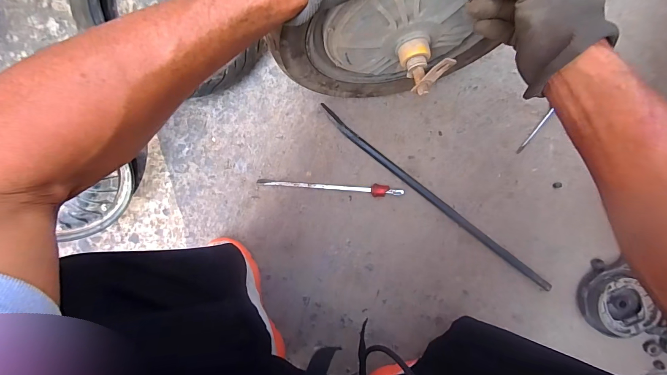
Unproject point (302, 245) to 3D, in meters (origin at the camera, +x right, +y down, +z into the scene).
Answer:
(-0.061, 0.113, 0.601)

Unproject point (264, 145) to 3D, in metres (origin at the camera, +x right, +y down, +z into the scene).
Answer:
(-0.132, -0.081, 0.595)

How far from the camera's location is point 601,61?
9.27 inches

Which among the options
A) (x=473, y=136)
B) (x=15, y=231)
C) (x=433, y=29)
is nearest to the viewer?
(x=15, y=231)

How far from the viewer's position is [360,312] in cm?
60.7

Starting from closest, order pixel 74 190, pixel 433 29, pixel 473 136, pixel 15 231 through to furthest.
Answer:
1. pixel 15 231
2. pixel 74 190
3. pixel 433 29
4. pixel 473 136

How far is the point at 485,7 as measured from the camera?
0.998 feet

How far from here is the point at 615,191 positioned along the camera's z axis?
252 millimetres

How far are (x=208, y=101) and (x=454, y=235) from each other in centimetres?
53.3

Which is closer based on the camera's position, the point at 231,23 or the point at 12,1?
the point at 231,23

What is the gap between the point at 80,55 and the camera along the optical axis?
0.188m

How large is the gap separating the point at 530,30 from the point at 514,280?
0.491 m

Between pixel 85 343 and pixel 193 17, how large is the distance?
282 mm

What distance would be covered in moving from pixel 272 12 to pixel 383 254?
0.473m

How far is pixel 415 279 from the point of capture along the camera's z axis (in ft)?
1.971

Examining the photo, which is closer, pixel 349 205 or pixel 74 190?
pixel 74 190

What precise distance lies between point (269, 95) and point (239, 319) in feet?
1.284

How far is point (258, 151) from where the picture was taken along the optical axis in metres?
0.596

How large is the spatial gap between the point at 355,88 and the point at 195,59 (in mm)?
340

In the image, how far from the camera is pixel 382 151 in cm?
58.8

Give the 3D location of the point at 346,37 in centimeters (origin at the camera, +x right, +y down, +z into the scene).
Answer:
(1.6, -18.0, 37.2)

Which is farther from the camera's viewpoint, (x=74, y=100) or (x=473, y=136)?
(x=473, y=136)

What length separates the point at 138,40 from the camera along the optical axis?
7.84 inches
